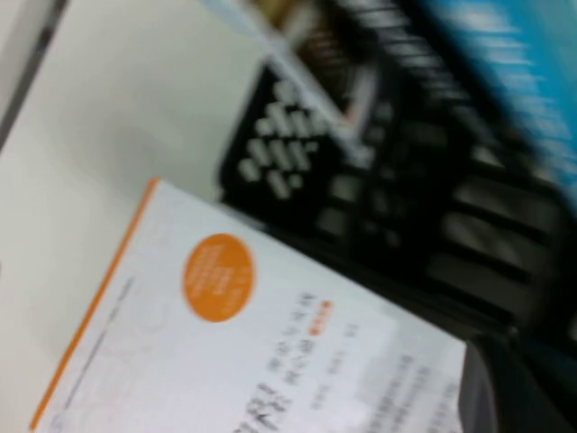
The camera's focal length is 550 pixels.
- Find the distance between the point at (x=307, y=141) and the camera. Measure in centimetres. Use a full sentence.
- The z-distance from the camera to the point at (x=307, y=141) is 35.0 cm.
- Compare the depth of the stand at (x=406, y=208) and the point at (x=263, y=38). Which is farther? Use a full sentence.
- Between the stand at (x=406, y=208) and the point at (x=263, y=38), the one lying at greater depth is the stand at (x=406, y=208).
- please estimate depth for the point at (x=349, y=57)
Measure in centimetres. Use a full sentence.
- In camera coordinates, the point at (x=349, y=57) has a depth of 23.6 cm.
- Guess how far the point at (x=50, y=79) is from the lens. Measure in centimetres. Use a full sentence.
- From where the picture was taken, the point at (x=50, y=79) is about 53.0 cm away.
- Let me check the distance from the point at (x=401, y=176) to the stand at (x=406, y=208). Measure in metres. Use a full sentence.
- A straight line from the point at (x=401, y=176) to the stand at (x=406, y=208) would be 0.020 m long.
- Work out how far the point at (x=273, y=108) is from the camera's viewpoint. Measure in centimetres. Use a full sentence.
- Seen from the camera, the point at (x=273, y=108) lies at a depth of 32.0 cm.
